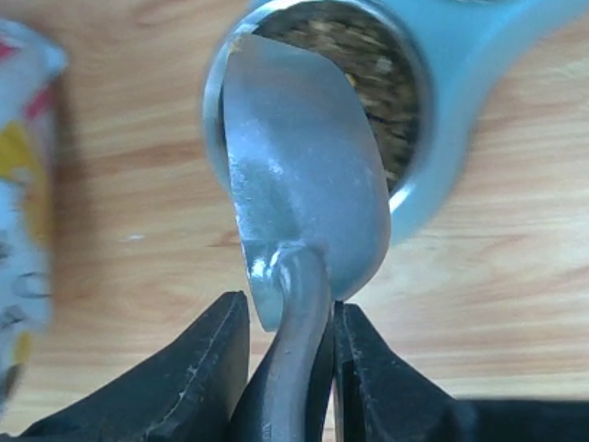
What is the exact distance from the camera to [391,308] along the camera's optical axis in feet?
1.269

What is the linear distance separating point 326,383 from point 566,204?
267 mm

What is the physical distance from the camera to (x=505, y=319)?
362 mm

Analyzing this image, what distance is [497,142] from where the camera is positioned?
13.81 inches

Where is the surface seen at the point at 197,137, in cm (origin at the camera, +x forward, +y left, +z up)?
(42.1, 6.5, 5.6)

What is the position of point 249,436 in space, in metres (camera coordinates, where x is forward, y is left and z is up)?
(0.104, 0.008, -0.037)

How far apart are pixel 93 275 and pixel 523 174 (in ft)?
1.029

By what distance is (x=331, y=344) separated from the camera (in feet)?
0.421

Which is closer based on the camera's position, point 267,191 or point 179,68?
point 267,191

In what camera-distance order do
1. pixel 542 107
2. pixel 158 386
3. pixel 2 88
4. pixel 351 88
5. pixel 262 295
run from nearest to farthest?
1. pixel 158 386
2. pixel 262 295
3. pixel 351 88
4. pixel 542 107
5. pixel 2 88

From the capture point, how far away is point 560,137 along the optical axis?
1.109 feet

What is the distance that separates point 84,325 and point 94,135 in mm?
146

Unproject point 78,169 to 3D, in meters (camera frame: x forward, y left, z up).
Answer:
(0.461, 0.158, 0.037)

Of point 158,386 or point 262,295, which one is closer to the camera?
point 158,386

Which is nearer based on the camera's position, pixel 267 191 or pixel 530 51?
pixel 267 191

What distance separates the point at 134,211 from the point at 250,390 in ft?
1.154

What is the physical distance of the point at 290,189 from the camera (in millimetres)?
152

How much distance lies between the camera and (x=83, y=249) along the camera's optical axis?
1.539 ft

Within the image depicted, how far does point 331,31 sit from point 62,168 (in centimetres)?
24.1

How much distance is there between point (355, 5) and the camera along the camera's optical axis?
314 millimetres

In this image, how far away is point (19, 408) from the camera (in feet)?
1.695

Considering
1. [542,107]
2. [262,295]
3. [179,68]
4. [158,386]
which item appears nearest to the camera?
[158,386]

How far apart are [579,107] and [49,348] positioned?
0.419 meters
